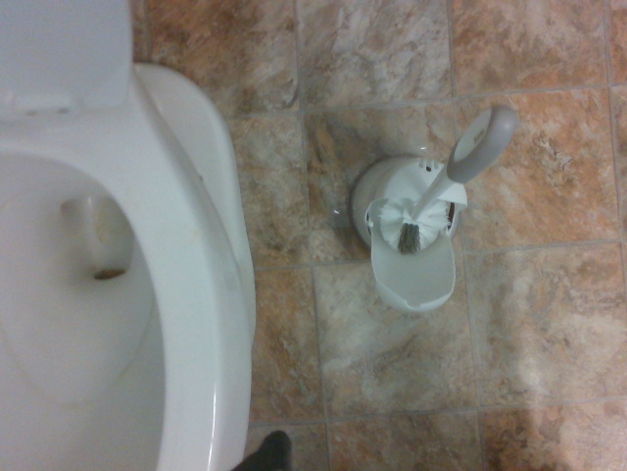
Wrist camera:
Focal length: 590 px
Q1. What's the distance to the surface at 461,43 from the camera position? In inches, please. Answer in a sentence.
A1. That's 29.7 inches.

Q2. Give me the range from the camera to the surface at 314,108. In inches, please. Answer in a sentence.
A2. The depth is 29.7 inches.

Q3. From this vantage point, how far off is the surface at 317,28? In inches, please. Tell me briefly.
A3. About 29.8 inches.

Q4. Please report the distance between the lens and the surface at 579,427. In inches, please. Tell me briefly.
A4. Depth: 28.9 inches.

